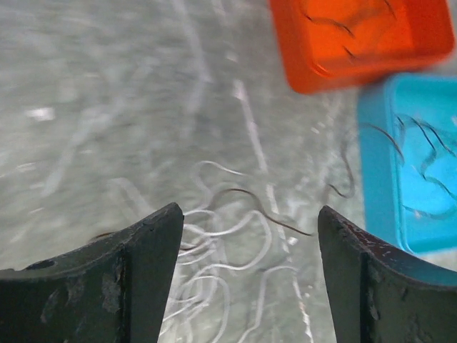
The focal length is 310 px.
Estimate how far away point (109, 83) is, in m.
0.281
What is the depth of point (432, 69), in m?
0.398
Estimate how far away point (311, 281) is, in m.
0.328
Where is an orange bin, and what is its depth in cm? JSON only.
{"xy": [352, 41], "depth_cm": 35.9}
